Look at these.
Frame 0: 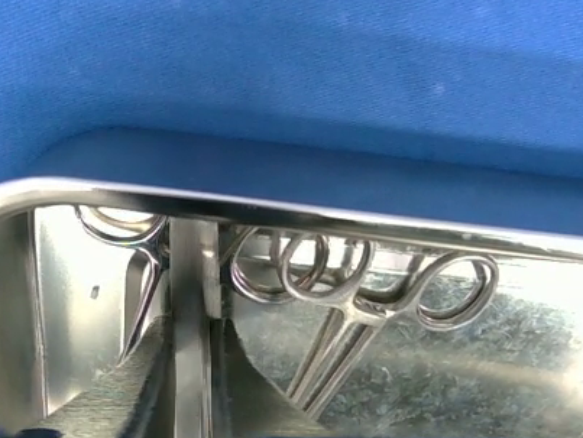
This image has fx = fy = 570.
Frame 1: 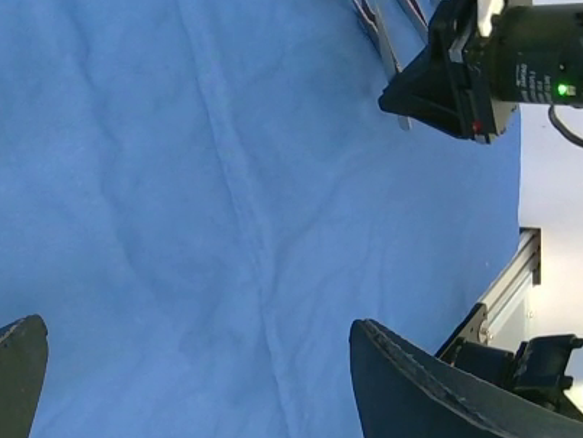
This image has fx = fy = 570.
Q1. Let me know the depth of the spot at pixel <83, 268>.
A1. 281 millimeters

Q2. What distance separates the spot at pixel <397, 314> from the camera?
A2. 563 millimeters

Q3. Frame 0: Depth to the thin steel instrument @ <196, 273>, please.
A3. 136 millimeters

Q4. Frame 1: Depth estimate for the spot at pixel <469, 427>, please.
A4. 82 millimeters

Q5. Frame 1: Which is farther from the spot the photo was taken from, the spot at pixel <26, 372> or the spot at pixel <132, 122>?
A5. The spot at pixel <132, 122>

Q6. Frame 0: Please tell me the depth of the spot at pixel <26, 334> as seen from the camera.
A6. 147 millimeters

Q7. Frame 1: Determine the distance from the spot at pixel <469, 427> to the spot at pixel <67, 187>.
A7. 238 millimeters

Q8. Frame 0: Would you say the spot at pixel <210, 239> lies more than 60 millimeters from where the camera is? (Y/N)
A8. Y

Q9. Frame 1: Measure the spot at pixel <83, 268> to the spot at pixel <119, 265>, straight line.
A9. 23 millimeters

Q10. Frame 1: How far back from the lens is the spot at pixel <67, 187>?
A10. 272 millimeters

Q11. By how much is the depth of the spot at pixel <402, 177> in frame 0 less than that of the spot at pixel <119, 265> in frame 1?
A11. 179 millimeters

